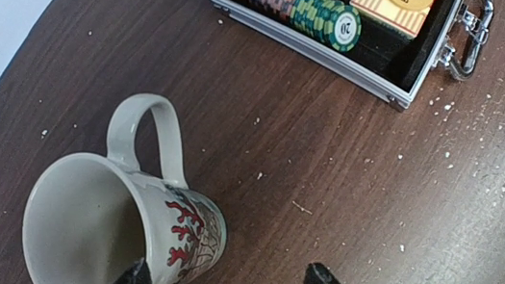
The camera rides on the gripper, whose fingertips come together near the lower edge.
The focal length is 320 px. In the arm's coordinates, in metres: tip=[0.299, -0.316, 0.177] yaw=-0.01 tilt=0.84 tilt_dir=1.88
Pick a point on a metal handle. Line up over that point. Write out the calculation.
Metal handle: at (476, 26)
Going straight down, the gripper lands at: (292, 248)
Error right in the picture ≈ 0.184 m
Error up in the picture ≈ 0.165 m
Picture right, in the arm's axes = (cos(yaw), sin(yaw)) = (cos(-0.01), sin(-0.01)) = (1.000, -0.010)
Picture up, in the arm's axes = (-sin(yaw), cos(yaw)) = (0.010, 1.000)
Move = error right * picture right + error up * picture up = 0.184 * (1.000, -0.010) + 0.165 * (0.010, 1.000) = (0.186, 0.163) m
Goal = tip + move = (0.299, -0.316) + (0.186, 0.163) = (0.485, -0.153) m
Distance to move = sqrt(0.186^2 + 0.163^2) = 0.247 m
Lined up to begin with (within 0.02 m)? 0.247 >= 0.02, so no
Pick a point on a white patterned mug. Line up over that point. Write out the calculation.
White patterned mug: at (97, 214)
Going straight down, the gripper lands at: (292, 248)
Error right in the picture ≈ -0.126 m
Error up in the picture ≈ 0.023 m
Picture right, in the arm's axes = (cos(yaw), sin(yaw)) = (cos(-0.01), sin(-0.01)) = (1.000, -0.010)
Picture up, in the arm's axes = (-sin(yaw), cos(yaw)) = (0.010, 1.000)
Move = error right * picture right + error up * picture up = -0.126 * (1.000, -0.010) + 0.023 * (0.010, 1.000) = (-0.126, 0.024) m
Goal = tip + move = (0.299, -0.316) + (-0.126, 0.024) = (0.173, -0.292) m
Distance to move = sqrt((-0.126)^2 + 0.024^2) = 0.128 m
Lined up to begin with (within 0.02 m)? 0.128 >= 0.02, so no
